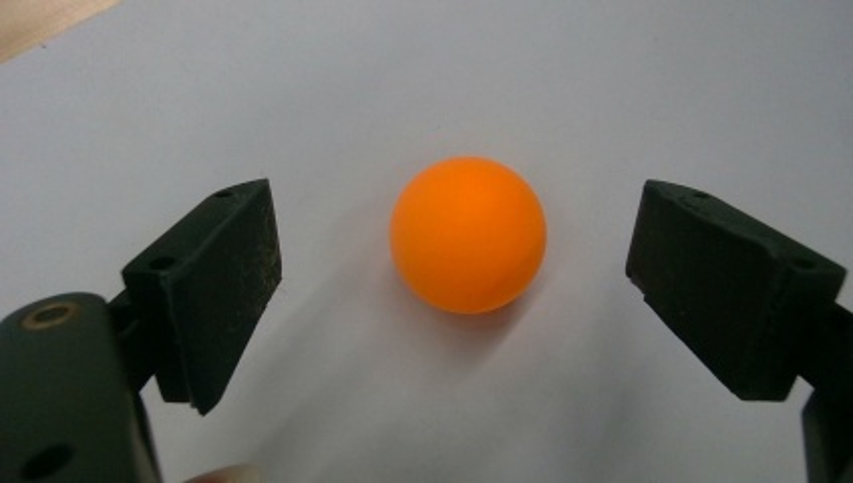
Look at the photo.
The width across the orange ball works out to 36 millimetres.
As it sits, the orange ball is 38 millimetres tall.
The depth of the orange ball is 95 millimetres.
